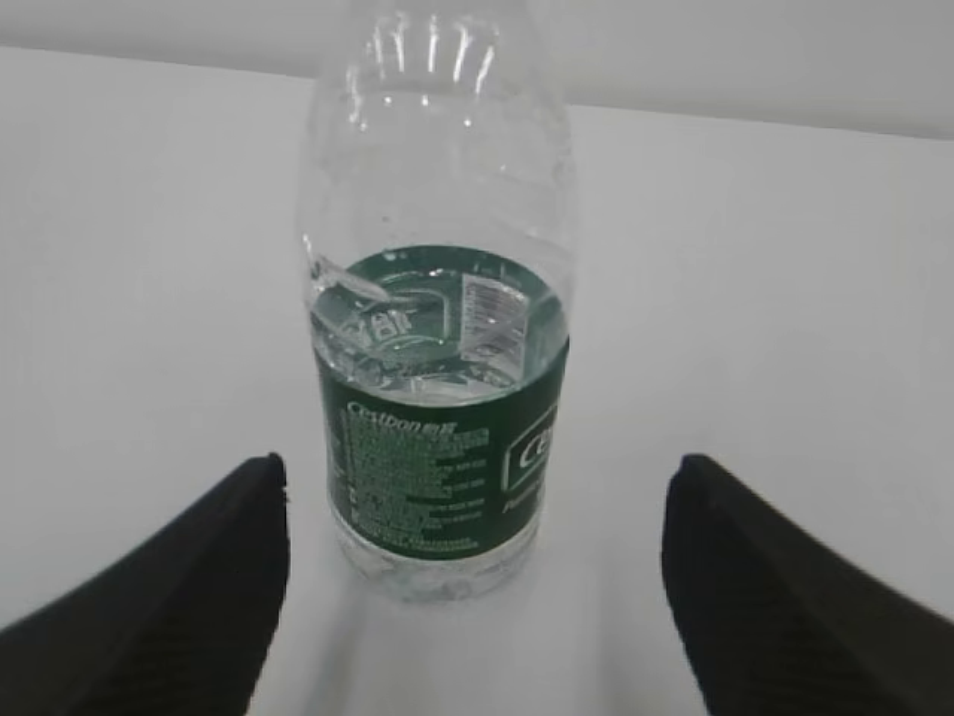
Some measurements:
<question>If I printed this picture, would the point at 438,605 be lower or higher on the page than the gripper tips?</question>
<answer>lower</answer>
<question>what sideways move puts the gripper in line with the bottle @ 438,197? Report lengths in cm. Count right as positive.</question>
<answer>-1.3</answer>
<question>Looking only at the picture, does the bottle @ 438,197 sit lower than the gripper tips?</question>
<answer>no</answer>
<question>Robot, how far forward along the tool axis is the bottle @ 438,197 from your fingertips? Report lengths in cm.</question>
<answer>26.3</answer>
